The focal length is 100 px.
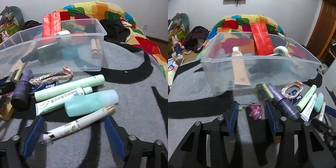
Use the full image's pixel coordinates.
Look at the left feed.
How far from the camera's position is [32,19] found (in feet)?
4.491

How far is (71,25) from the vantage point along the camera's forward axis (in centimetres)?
25.4

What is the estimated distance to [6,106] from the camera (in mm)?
122

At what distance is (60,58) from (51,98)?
7.5 centimetres

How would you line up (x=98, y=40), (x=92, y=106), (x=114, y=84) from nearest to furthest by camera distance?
(x=92, y=106) < (x=98, y=40) < (x=114, y=84)

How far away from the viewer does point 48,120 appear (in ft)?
0.386

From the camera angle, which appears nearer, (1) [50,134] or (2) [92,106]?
(1) [50,134]

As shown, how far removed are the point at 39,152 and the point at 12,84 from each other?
0.122 metres

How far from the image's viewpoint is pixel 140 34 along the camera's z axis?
568 mm

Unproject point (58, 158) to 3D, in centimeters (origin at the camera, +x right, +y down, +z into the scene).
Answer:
(-2.5, 7.9, 8.3)

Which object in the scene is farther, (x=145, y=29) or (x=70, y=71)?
(x=145, y=29)

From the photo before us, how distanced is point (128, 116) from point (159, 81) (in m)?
0.113

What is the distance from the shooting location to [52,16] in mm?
243

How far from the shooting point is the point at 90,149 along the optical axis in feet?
0.303

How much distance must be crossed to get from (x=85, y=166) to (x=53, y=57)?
0.541 ft

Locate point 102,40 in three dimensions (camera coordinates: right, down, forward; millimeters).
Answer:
(28, -65, 141)

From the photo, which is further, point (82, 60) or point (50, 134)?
point (82, 60)

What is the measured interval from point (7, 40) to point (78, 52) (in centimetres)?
22.3

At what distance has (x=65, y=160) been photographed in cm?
8.2

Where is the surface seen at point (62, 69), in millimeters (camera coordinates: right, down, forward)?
(-39, -28, 184)

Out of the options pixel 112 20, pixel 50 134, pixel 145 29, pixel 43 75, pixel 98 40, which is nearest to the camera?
pixel 50 134

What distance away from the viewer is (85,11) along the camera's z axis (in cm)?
68.4

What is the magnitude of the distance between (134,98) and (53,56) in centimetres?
14.8
